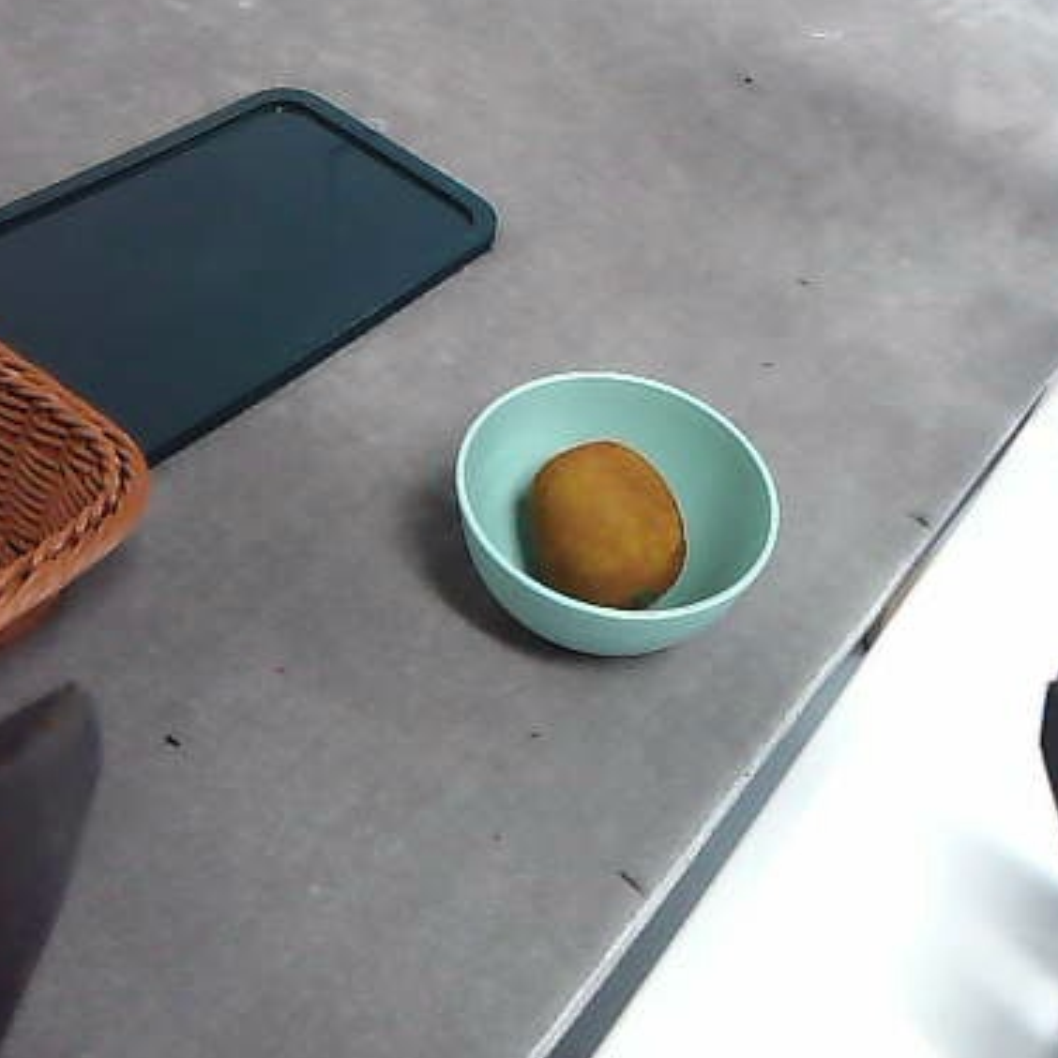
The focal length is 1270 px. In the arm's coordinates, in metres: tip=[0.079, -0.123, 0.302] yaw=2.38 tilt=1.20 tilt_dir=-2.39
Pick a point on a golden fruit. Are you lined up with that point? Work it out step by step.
Golden fruit: pixel (606, 524)
Where the gripper would land if it went straight down: below the picture
Error right in the picture ≈ 0.045 m
Error up in the picture ≈ 0.246 m
Picture right, in the arm's axes = (cos(yaw), sin(yaw)) = (cos(2.38), sin(2.38)) = (-0.724, 0.690)
Picture up, in the arm's axes = (-sin(yaw), cos(yaw)) = (-0.690, -0.724)
Move = error right × picture right + error up × picture up = 0.045 × (-0.724, 0.690) + 0.246 × (-0.690, -0.724) = (-0.202, -0.147) m
Target = tip + move = (0.079, -0.123) + (-0.202, -0.147) = (-0.123, -0.270) m
Length of the move = √((-0.202)² + (-0.147)²) = 0.250 m
Lined up (within 0.02 m)? 0.250 ≥ 0.02, so no
